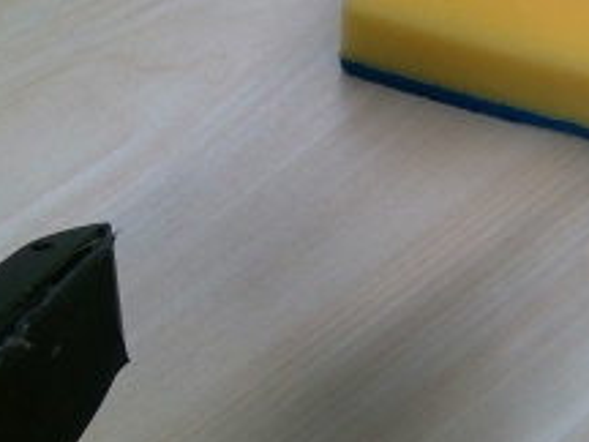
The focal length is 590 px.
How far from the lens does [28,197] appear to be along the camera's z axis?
0.16m

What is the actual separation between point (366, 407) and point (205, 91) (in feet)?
0.30

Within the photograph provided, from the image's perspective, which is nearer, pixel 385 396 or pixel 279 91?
pixel 385 396

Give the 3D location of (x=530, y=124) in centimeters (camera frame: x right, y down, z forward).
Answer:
(6.2, -2.5, 14.9)

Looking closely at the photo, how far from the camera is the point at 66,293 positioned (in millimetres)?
79

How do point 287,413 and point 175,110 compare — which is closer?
point 287,413

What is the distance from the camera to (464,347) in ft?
0.46

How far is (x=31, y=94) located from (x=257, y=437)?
108 millimetres

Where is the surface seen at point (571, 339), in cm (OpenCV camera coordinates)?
(6.7, 2.9, 13.8)

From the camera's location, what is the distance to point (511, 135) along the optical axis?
151 millimetres

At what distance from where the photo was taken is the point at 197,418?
5.58 inches

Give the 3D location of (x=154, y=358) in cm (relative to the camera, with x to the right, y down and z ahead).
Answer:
(-3.3, 3.3, 14.6)

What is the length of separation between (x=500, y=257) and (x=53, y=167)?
0.384 feet

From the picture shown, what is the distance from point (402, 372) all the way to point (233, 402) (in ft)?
0.13

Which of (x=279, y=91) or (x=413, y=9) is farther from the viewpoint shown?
(x=279, y=91)

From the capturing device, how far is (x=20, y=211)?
0.16 metres

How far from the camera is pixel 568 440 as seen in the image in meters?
0.13

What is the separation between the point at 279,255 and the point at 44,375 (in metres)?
0.08

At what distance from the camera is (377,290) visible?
145 mm

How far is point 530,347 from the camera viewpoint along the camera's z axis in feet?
0.45
